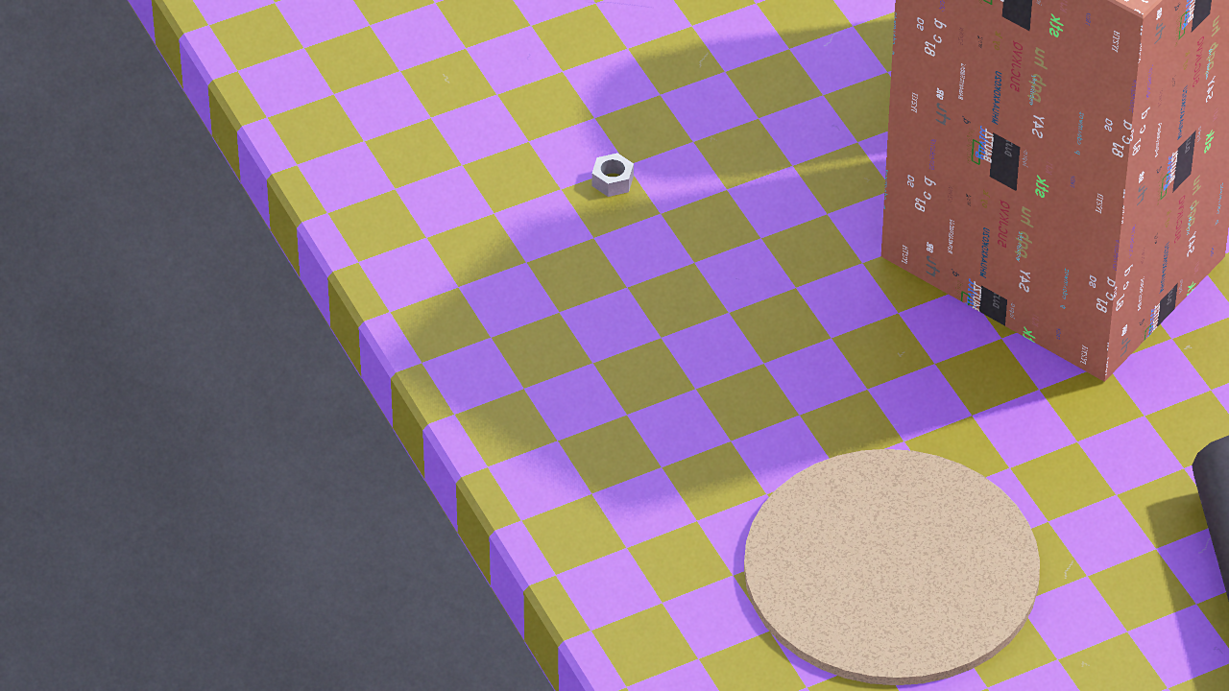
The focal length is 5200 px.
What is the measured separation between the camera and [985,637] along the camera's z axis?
164.1cm

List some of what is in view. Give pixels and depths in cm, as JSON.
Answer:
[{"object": "nut", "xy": [611, 167], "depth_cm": 177.9}]

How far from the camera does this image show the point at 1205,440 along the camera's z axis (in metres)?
1.701

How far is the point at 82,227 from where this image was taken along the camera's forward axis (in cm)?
274.1

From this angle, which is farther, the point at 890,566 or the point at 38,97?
the point at 38,97

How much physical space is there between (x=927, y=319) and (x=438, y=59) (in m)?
0.206

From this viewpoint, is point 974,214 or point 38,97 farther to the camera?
point 38,97

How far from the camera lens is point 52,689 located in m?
2.535

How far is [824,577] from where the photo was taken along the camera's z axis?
65.24 inches

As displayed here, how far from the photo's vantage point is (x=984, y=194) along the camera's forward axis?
1696 mm

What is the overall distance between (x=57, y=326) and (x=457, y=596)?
0.910ft

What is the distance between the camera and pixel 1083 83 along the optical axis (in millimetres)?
1629

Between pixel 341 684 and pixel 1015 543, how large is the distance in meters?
0.915

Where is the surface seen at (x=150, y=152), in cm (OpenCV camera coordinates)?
(-24.8, -10.3, 277.7)

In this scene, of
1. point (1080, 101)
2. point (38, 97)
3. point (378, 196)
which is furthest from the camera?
point (38, 97)

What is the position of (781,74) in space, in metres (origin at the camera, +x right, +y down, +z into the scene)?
(0.058, -0.095, 1.813)

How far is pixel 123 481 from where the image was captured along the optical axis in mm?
2624

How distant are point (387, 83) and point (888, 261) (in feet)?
0.628
